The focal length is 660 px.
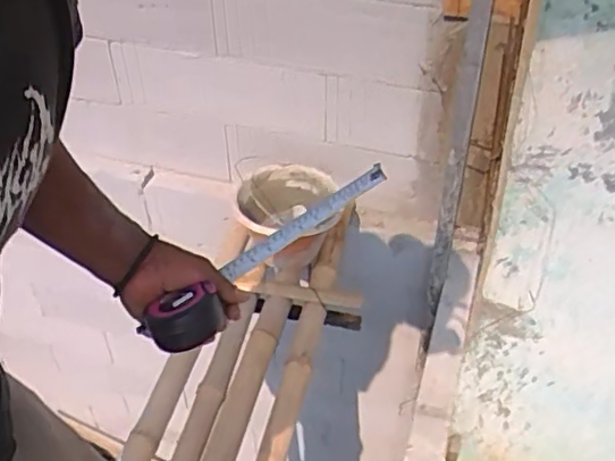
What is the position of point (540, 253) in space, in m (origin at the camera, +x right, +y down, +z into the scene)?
(0.663, 0.066, 1.871)

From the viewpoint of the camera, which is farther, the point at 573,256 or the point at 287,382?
the point at 573,256

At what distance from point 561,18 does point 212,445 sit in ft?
3.844

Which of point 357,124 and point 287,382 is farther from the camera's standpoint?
point 357,124

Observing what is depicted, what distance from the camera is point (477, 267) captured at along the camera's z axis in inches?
70.38

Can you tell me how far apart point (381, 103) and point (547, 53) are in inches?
15.79

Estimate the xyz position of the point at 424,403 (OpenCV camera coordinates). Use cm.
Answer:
(25.3, 37.3, 141.8)

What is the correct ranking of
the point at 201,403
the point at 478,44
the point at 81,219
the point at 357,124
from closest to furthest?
the point at 81,219 → the point at 478,44 → the point at 201,403 → the point at 357,124

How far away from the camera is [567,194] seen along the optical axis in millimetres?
1749

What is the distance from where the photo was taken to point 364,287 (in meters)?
2.012

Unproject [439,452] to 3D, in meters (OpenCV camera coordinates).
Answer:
(0.264, 0.443, 1.315)

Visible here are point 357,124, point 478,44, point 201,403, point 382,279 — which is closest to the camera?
point 478,44

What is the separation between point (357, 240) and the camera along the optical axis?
197.7cm

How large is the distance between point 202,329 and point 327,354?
163.0 cm

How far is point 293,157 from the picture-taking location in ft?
5.992

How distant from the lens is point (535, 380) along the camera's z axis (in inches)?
92.30

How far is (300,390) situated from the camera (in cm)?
142.2

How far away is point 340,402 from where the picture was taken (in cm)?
245.1

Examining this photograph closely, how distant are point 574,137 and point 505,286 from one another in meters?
0.564

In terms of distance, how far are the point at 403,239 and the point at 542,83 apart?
55.7cm

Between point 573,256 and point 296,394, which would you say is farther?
point 573,256

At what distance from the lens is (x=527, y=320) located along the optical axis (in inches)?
84.41

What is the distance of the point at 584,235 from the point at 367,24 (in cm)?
83.7
